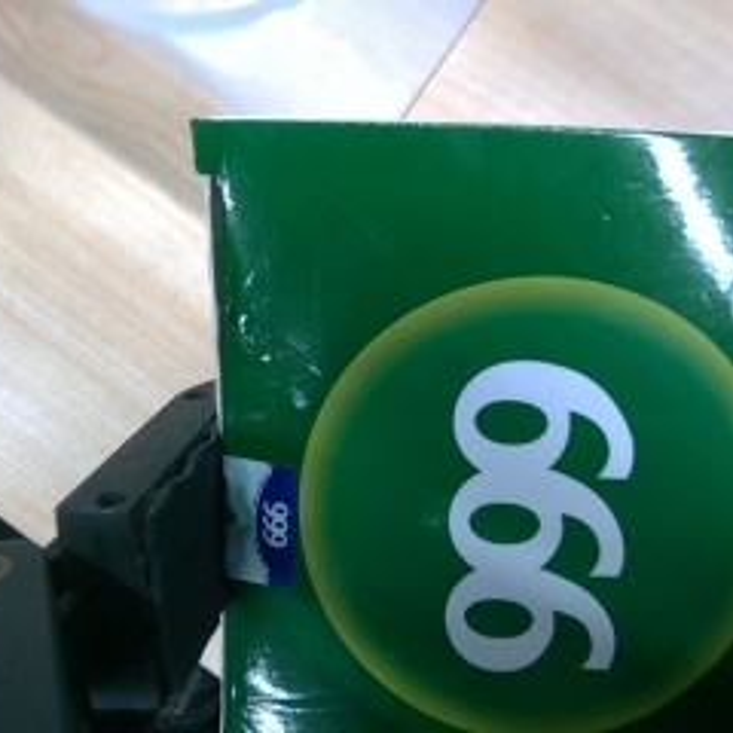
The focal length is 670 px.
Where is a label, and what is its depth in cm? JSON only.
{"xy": [258, 481], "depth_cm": 7.9}
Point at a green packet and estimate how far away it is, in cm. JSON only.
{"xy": [548, 316], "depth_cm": 7.3}
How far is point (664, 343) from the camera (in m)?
0.073
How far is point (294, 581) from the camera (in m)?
0.080
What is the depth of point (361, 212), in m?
0.073
